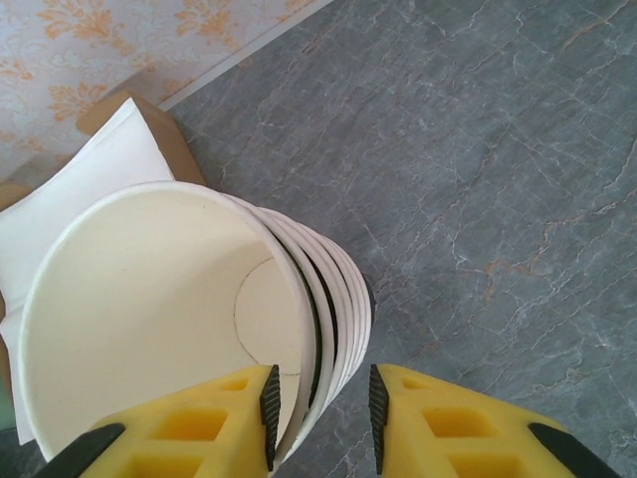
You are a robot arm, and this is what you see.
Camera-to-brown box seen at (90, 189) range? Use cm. 33.4 centimeters
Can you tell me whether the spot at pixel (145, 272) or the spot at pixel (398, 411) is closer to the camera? the spot at pixel (398, 411)
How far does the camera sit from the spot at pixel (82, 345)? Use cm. 12.4 centimeters
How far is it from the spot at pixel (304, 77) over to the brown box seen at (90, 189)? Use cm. 20.9 centimeters
